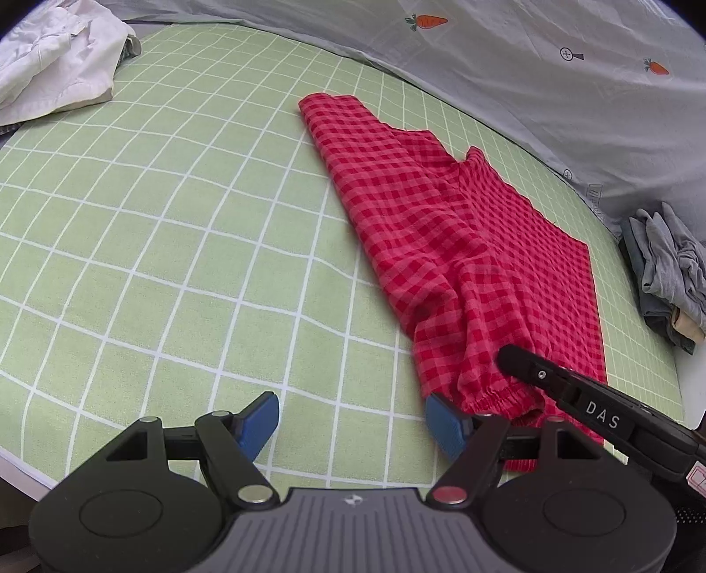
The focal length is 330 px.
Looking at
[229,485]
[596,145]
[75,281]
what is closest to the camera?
[229,485]

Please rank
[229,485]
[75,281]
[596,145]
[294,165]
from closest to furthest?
[229,485], [75,281], [294,165], [596,145]

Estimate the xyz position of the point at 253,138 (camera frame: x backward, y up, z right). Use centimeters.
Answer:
(-27.2, 17.5, -9.6)

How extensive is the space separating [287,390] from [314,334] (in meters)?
0.042

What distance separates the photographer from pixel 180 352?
17.7 cm

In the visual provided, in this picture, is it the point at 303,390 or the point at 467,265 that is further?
the point at 467,265

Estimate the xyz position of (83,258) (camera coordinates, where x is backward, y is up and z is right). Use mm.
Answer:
(-169, 42, -188)

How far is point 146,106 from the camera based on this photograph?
0.240m

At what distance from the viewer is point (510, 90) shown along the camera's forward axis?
1.570 ft

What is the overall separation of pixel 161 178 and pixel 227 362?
0.165m

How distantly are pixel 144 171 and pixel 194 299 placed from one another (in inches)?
5.27

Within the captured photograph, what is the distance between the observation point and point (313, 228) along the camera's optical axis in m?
0.253

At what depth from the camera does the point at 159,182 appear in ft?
0.704

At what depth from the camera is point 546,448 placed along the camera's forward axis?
7.1 centimetres

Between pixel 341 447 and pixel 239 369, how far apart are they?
7.9 cm

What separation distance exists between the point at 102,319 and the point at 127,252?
0.168 feet

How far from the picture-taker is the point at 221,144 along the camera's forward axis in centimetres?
25.4

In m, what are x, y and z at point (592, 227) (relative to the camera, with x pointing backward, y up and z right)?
(-0.576, 0.208, 0.542)

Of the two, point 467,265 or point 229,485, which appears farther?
point 467,265

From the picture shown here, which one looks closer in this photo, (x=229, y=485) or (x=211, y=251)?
(x=229, y=485)

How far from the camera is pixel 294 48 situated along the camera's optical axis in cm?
39.4

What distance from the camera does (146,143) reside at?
22.3cm

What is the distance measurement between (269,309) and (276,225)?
0.071 meters
